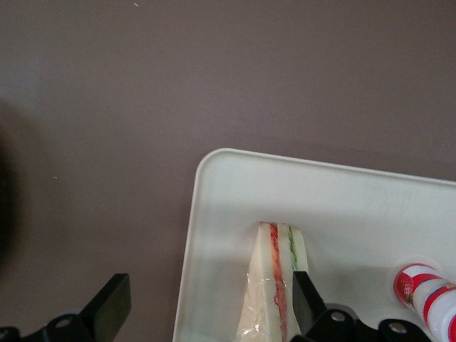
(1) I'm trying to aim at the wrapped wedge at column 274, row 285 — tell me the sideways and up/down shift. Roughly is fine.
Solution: Right by 53mm, then down by 62mm.
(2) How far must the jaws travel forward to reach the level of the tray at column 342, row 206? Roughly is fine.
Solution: 135mm.
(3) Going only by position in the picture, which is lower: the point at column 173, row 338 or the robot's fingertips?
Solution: The point at column 173, row 338.
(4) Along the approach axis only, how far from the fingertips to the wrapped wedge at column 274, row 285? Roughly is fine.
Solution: 79mm.
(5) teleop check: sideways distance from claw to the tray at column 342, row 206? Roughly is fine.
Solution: Right by 134mm.
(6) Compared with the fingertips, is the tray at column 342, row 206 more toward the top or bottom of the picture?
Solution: Top.
